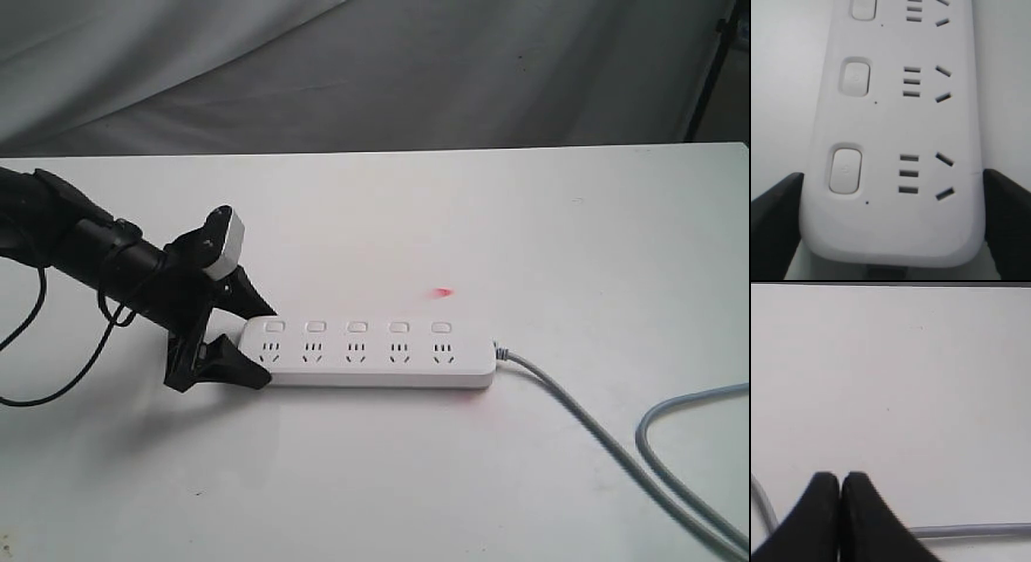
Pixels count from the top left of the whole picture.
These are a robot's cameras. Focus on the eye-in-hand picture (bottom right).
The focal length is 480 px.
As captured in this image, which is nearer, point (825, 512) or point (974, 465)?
point (825, 512)

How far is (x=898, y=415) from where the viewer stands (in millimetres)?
435

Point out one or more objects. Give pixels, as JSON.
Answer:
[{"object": "grey cable", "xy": [758, 497]}]

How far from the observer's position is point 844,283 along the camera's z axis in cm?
121.7

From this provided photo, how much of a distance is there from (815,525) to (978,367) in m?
0.431

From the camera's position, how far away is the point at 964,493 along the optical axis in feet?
1.196

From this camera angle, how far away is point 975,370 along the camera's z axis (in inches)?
19.56

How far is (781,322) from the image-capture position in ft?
1.895

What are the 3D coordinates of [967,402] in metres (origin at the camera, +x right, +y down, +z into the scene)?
(0.070, -0.019, 0.454)

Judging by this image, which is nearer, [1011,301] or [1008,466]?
[1008,466]

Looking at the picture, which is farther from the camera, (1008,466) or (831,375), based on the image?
(831,375)

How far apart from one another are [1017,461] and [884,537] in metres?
0.323

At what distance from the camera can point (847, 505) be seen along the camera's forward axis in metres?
0.099

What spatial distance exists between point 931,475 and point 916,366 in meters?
0.159

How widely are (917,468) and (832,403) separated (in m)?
0.112

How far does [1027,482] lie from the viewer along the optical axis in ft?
1.233

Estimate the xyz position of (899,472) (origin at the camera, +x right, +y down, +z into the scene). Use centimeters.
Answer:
(0.6, 3.9, 37.9)

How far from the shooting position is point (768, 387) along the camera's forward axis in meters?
0.466
